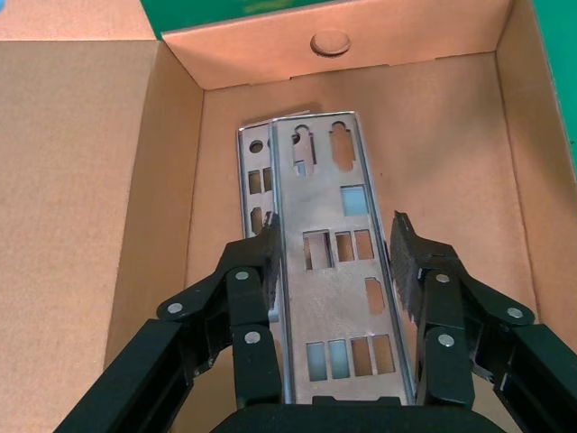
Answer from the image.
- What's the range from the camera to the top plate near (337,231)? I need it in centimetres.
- 16.8 centimetres.
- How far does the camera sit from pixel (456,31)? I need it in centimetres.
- Close to 19.1 centimetres.
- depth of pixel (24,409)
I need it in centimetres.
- Roughly 15.0 centimetres from the viewpoint.
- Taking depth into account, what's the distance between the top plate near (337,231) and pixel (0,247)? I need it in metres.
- That's roughly 0.143 metres.
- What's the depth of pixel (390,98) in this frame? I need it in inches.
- Close to 8.2 inches.
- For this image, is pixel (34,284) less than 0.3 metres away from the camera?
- Yes.
